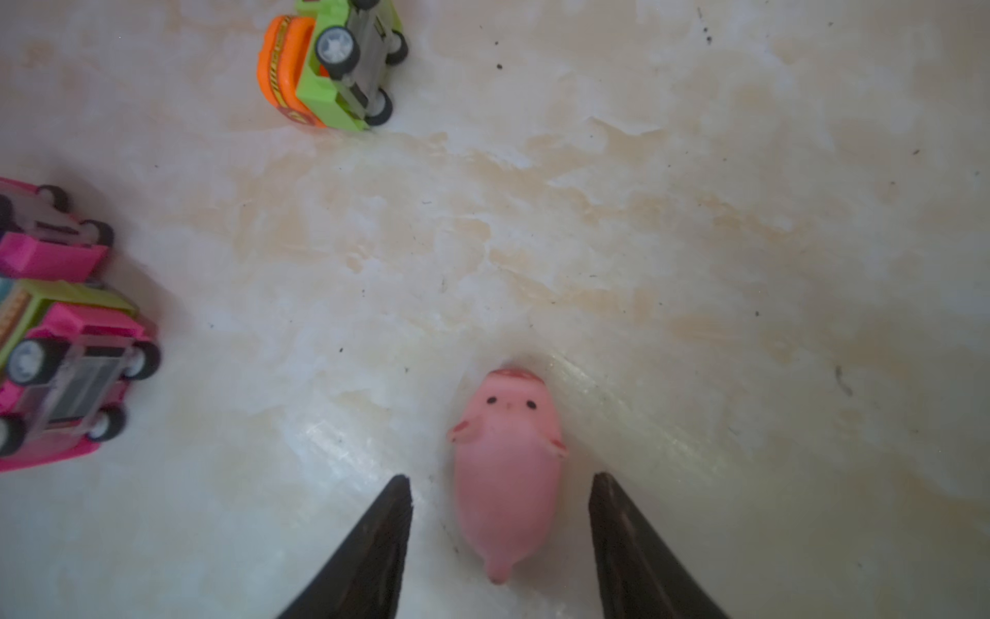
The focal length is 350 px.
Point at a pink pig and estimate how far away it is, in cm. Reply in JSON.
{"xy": [507, 433], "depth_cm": 9.4}
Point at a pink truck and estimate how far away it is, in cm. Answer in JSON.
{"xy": [87, 346], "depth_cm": 10.9}
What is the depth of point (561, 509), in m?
0.113
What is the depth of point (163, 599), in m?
0.118
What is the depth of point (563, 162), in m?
0.127
